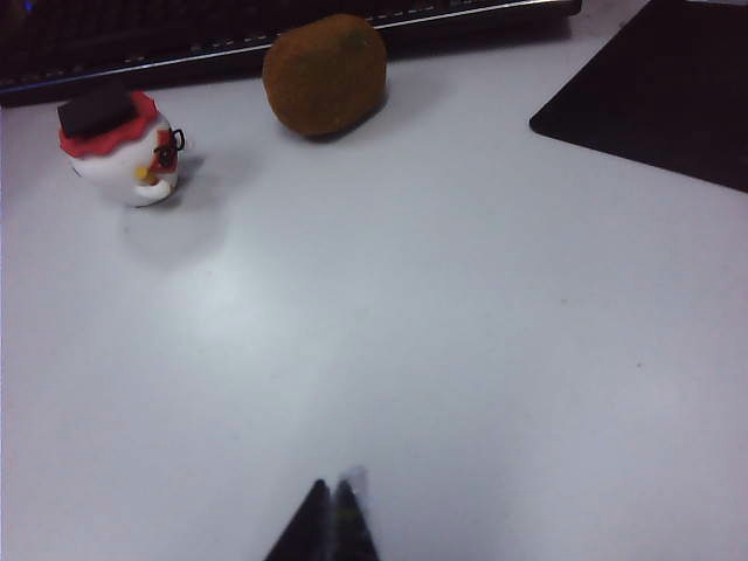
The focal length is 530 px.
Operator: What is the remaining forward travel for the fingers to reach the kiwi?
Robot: 9.0 in.
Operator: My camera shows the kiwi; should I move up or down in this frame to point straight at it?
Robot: Up.
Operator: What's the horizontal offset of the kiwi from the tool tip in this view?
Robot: Left 1.0 in.
